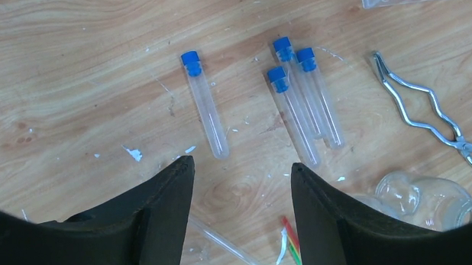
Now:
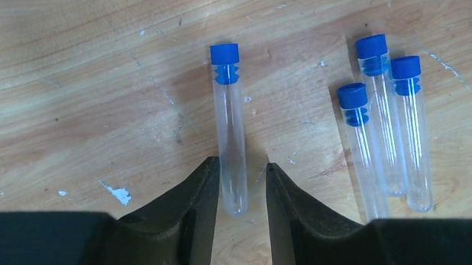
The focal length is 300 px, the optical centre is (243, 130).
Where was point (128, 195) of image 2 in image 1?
[140, 154]
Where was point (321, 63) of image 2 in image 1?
[255, 59]
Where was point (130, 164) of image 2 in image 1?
[142, 132]
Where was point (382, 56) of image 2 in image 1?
[287, 48]
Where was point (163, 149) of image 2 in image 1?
[162, 120]
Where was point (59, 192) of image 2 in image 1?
[95, 155]
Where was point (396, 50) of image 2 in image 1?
[300, 47]
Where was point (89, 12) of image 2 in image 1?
[117, 41]
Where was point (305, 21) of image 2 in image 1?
[242, 36]
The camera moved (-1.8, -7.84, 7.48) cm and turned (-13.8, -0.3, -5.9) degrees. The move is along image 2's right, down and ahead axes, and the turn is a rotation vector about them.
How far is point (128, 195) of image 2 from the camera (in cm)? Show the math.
In image 1: (140, 154)
Lens distortion: small
Without the rotation = (140, 154) rotated by (13.8, 0.3, 5.9) degrees = (142, 71)
Shift in y = 71 - 195 = -124 px
Pixels from centre = 71 - 130 = -59 px
Depth = (focal length * move down - pixels from centre * move ahead) / shift = (300 * (-7.84) - (-59) * 7.48) / (-124) = (-2352 - (-441.32)) / (-124) = -1910.68 / (-124) = 15.4 cm
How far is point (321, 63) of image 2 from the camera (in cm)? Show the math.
In image 1: (255, 59)
Lens distortion: small
Without the rotation = (255, 59) rotated by (13.8, 0.3, 5.9) degrees = (270, -22)
Shift in y = -22 - 63 = -85 px
Pixels from centre = -22 - 130 = -152 px
Depth = (focal length * move down - pixels from centre * move ahead) / shift = (300 * (-7.84) - (-152) * 7.48) / (-85) = (-2352 - (-1136.96)) / (-85) = -1215.04 / (-85) = 14.3 cm
